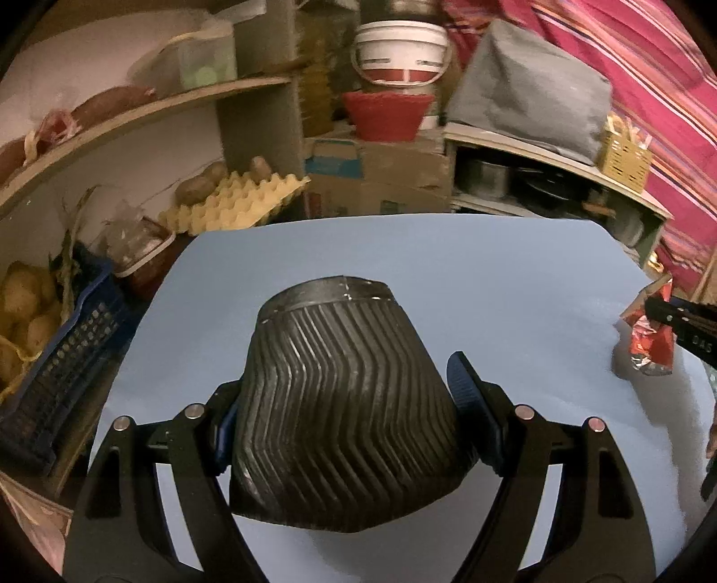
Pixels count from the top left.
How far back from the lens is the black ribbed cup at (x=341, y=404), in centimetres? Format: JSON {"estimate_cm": 6.8}
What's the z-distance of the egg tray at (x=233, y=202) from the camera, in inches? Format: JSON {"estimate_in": 21.9}
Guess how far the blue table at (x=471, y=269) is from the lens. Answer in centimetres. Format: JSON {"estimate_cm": 28.4}
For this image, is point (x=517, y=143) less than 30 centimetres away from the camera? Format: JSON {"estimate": false}
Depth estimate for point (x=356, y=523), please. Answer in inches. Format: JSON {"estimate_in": 2.1}
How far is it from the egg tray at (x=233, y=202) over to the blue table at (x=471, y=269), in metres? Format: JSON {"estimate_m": 0.513}
